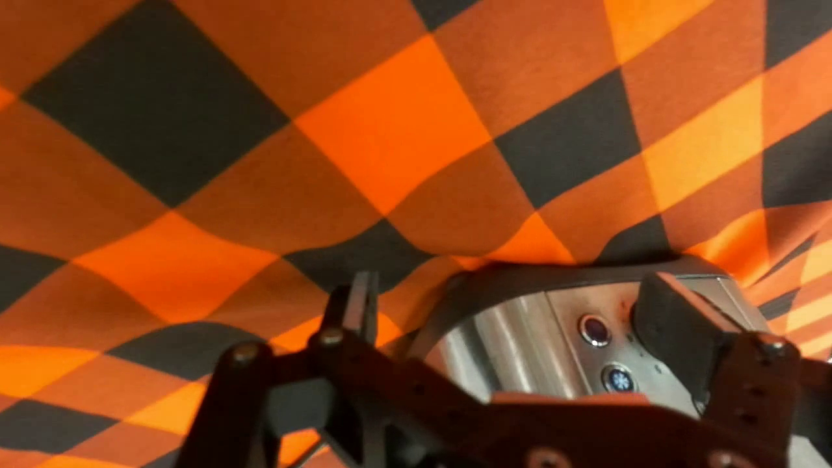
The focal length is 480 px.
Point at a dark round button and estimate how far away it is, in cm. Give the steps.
Location: (595, 330)
Opposite edges: (582, 317), (605, 344)
Size in the image = sqrt((605 - 582)**2 + (344 - 317)**2) = 35 px
Physical size ~ 1.1 cm
Depth = focal length * physical size / size in the image = 480 * 1.1 / 35 = 15.1 cm
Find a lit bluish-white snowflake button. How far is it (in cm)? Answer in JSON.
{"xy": [619, 378], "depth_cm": 14.8}
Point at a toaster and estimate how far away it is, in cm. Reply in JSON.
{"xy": [520, 348], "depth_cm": 14.9}
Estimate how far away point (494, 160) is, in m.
0.138
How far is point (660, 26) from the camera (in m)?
0.118
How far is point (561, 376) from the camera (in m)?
0.145
